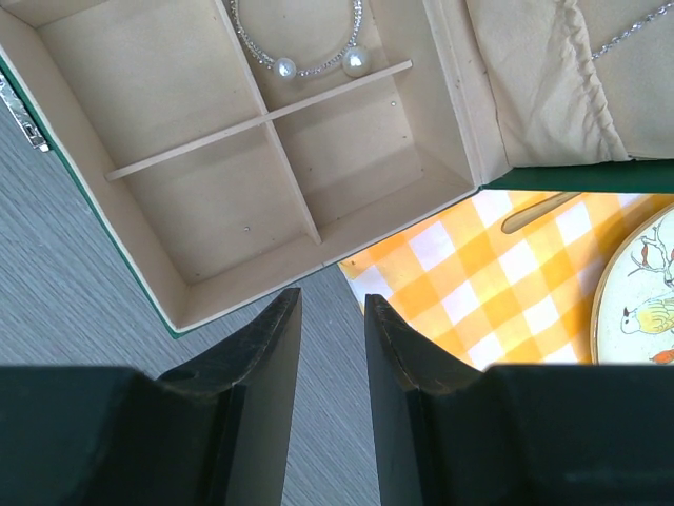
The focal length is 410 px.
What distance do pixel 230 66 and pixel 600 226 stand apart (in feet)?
0.92

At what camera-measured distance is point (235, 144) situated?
22.3cm

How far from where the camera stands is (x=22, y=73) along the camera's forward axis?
149mm

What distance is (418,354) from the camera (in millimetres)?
88

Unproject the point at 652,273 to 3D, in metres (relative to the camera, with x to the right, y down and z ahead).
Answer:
(0.250, 0.017, 0.325)

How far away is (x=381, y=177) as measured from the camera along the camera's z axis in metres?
0.25

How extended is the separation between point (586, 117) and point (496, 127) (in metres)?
0.04

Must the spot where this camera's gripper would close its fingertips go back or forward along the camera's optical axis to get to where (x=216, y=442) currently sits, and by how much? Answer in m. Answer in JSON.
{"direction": "back", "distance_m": 0.094}

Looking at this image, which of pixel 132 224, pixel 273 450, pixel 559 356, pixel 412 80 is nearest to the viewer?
pixel 273 450

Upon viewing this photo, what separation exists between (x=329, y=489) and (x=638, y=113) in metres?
0.31

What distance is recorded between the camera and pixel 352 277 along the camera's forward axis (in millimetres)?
266

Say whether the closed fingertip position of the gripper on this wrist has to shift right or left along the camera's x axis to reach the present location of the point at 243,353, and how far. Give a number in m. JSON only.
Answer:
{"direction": "left", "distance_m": 0.018}

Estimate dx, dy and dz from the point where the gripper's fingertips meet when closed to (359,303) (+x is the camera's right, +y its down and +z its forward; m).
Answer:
(0.017, 0.015, 0.124)

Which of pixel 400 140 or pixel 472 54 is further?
pixel 400 140

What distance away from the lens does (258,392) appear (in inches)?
2.88

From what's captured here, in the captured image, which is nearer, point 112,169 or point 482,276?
point 112,169

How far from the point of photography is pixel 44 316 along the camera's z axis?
229mm

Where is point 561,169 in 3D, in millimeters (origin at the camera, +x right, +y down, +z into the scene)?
(103, -38, 189)

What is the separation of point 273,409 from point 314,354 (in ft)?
0.64

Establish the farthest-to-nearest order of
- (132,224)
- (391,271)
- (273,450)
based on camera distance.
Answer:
(391,271), (132,224), (273,450)

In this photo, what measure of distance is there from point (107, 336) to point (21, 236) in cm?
7.1

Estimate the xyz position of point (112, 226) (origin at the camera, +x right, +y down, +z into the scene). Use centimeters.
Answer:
(-9.3, -1.1, 16.8)

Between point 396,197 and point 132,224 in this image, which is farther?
point 396,197

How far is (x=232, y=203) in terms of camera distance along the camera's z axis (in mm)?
232

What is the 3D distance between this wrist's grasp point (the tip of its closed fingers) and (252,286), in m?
0.07

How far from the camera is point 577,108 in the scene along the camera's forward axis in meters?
0.17

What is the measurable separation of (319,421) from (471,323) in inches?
5.14
